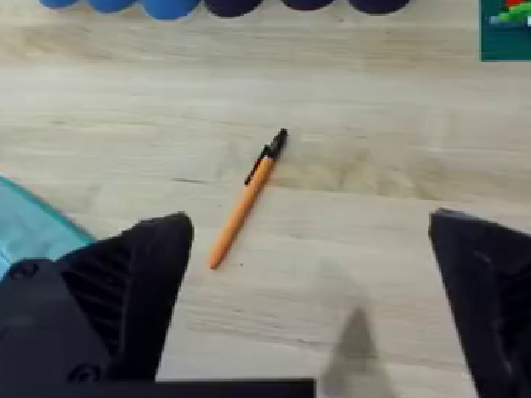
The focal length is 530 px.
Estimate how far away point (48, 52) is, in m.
0.610
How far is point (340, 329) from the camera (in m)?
0.423
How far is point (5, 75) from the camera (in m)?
0.609
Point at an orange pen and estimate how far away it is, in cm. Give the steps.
Position in the image: (254, 181)
Endpoints: (212, 267), (281, 130)
Span in pixels = sqrt((281 - 212)**2 + (267 - 130)**2) = 153 px
Physical span ~ 14.2 cm
Distance from the camera = focal length * physical span / span in pixels = 530 * 14.2 / 153 = 49.2 cm
